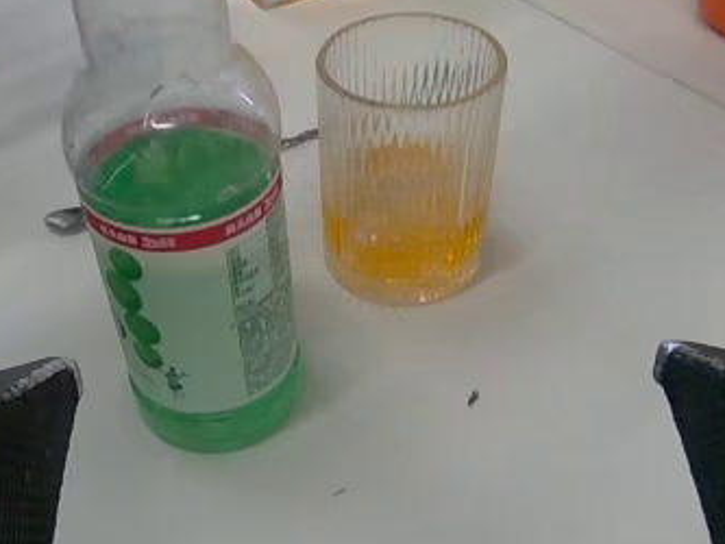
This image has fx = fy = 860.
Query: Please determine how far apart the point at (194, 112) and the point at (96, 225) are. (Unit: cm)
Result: 4.5 cm
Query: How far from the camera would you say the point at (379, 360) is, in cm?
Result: 33.1 cm
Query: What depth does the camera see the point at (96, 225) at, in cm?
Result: 23.7 cm
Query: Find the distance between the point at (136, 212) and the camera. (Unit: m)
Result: 0.227 m
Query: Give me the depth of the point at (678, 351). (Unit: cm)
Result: 10.6 cm
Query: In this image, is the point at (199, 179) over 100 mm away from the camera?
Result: yes
